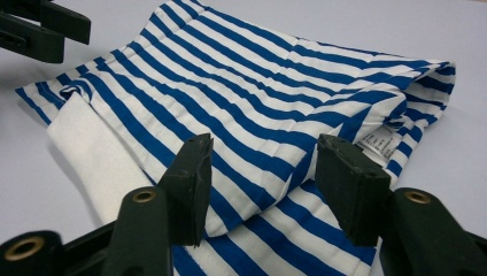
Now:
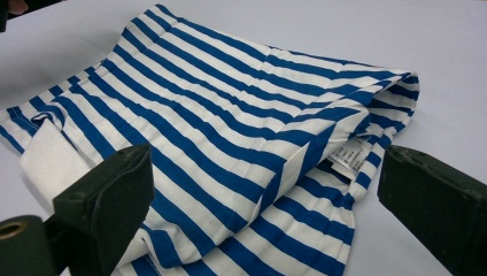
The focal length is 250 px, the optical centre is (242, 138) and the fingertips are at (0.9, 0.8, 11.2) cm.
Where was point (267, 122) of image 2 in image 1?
[295, 106]
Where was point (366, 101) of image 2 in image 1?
[404, 86]
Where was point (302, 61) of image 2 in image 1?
[331, 51]
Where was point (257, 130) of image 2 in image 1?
[286, 113]
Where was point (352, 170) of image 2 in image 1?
[382, 157]
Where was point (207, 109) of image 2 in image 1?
[234, 92]
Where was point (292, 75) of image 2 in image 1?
[320, 64]
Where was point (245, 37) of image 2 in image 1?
[272, 27]
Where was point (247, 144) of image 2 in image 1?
[275, 126]
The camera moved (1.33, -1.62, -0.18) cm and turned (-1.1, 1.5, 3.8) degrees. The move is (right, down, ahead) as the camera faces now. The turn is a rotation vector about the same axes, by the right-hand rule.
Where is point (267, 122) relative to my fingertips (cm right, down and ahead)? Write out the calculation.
Match in image 1: (295, 106)
Lens distortion: small
Corrected for the turn = (295, 106) rotated by (1.1, -1.5, -3.8) degrees = (286, 98)
Parallax in y = 98 - 122 = -24 px
Pixels from centre = 98 - 138 = -40 px
Depth = (focal length * move down - pixels from centre * move ahead) / parallax = (250 * (-1.62) - (-40) * (-0.18)) / (-24) = (-405 - 7.2) / (-24) = -412.2 / (-24) = 17.2 cm
Right of the camera = (x - centre x) * depth / focal length = (267 - 242) * 17.2 / 250 = 1.7 cm
Down from the camera = (y - centre y) * depth / focal length = (122 - 138) * 17.2 / 250 = -1.1 cm
Offset = (right, down, depth) - fingertips = (1.7, -1.1, 17.2) - (0.9, 0.8, 11.2) = (0.8, -1.9, 6.0) cm
Would the fingertips close on that exact spot? no
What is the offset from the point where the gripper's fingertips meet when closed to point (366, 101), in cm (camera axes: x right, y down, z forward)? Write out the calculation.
Match in image 1: (404, 86)
Lens distortion: small
Corrected for the turn = (404, 86) rotated by (1.1, -1.5, -3.8) degrees = (392, 72)
Parallax in y = 72 - 101 = -29 px
Pixels from centre = 72 - 138 = -66 px
Depth = (focal length * move down - pixels from centre * move ahead) / parallax = (250 * (-1.62) - (-66) * (-0.18)) / (-29) = (-405 - 11.88) / (-29) = -416.88 / (-29) = 14.4 cm
Right of the camera = (x - centre x) * depth / focal length = (366 - 242) * 14.4 / 250 = 7.1 cm
Down from the camera = (y - centre y) * depth / focal length = (101 - 138) * 14.4 / 250 = -2.1 cm
Offset = (right, down, depth) - fingertips = (7.1, -2.1, 14.4) - (0.9, 0.8, 11.2) = (6.2, -2.9, 3.2) cm
Would the fingertips close on that exact spot? no
